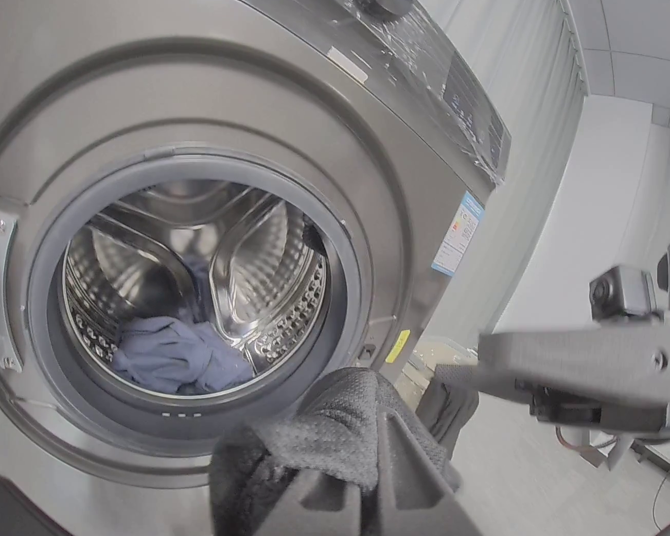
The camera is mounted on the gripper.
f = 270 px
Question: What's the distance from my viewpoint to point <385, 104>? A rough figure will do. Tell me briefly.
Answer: The range from the camera to point <385, 104> is 0.21 meters.

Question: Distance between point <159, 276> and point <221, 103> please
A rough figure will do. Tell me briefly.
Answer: The distance separating point <159, 276> and point <221, 103> is roughly 0.40 meters.

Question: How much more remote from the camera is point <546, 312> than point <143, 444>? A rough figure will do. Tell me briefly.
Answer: Depth-wise, point <546, 312> exceeds point <143, 444> by 1.68 meters.

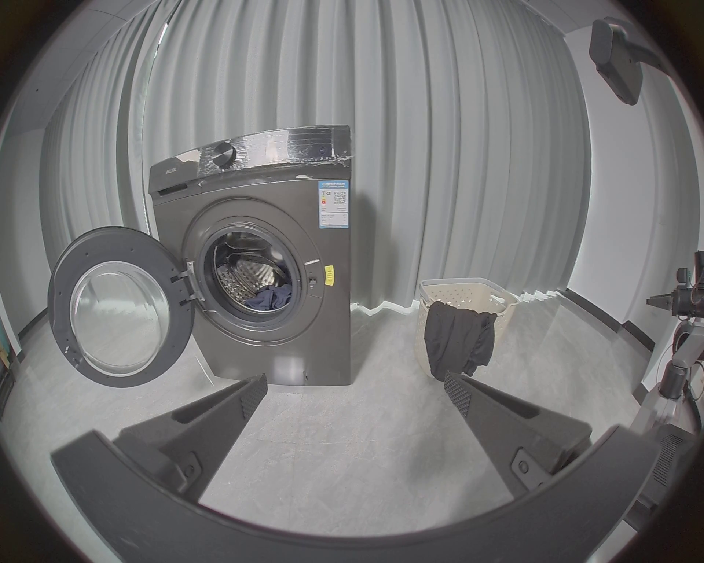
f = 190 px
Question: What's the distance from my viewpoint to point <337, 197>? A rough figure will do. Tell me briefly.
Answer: The range from the camera to point <337, 197> is 0.41 meters.

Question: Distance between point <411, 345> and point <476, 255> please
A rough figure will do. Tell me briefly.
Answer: The distance separating point <411, 345> and point <476, 255> is roughly 0.78 meters.

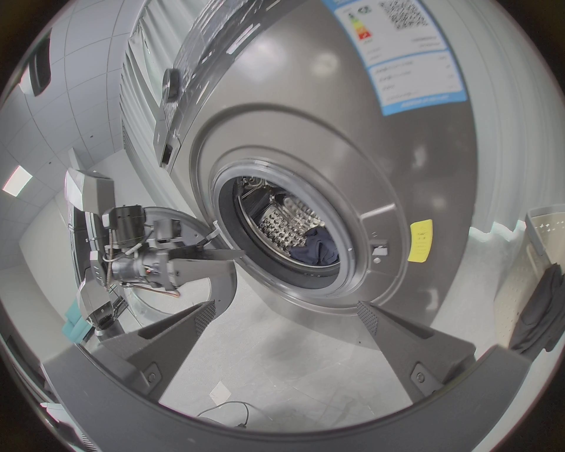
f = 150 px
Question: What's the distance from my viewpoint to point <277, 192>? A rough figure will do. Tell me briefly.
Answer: The range from the camera to point <277, 192> is 0.63 meters.

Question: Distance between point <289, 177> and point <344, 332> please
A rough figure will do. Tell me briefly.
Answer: The distance separating point <289, 177> and point <344, 332> is roughly 0.46 meters.

